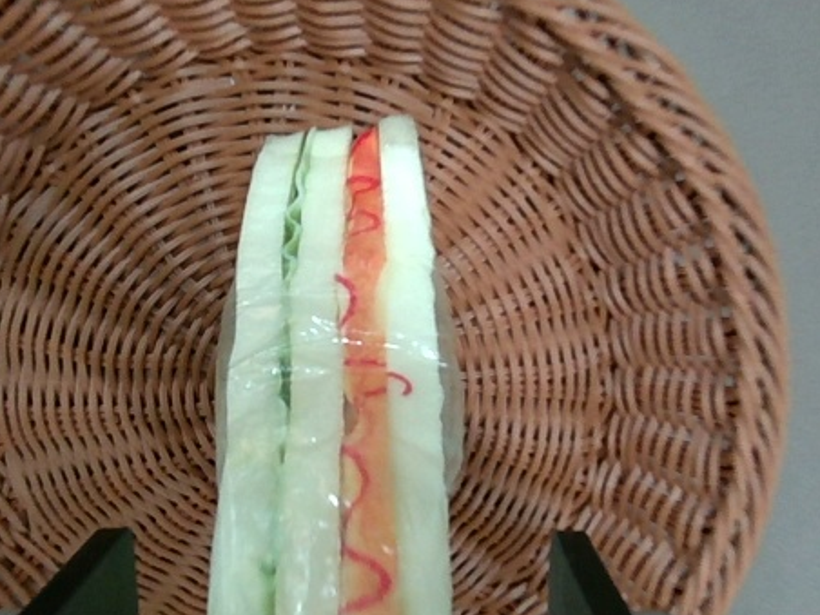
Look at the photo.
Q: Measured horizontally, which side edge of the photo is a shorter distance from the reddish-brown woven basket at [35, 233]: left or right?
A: Left
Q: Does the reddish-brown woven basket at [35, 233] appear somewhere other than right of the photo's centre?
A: Yes
